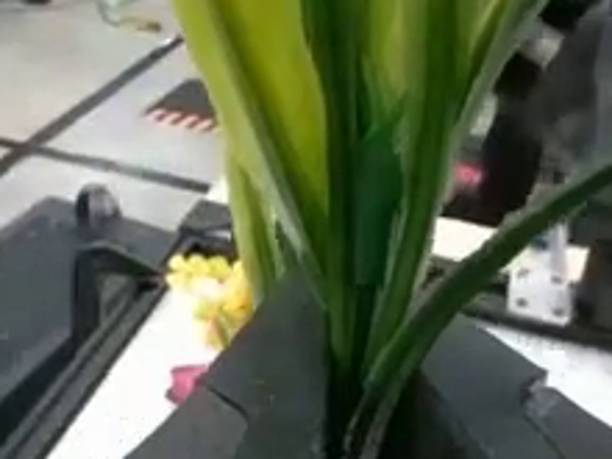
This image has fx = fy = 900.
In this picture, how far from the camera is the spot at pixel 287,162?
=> The depth of the spot at pixel 287,162 is 9.0 cm.
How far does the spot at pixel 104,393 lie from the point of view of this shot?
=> From the viewpoint of this photo, the spot at pixel 104,393 is 64.6 cm away.
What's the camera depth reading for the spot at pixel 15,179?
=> From the lens, the spot at pixel 15,179 is about 281.0 cm away.
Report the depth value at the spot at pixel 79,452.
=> The spot at pixel 79,452 sits 59.1 cm from the camera.
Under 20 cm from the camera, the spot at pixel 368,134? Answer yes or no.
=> yes
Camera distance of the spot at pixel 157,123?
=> The camera sees the spot at pixel 157,123 at a depth of 328.0 cm.
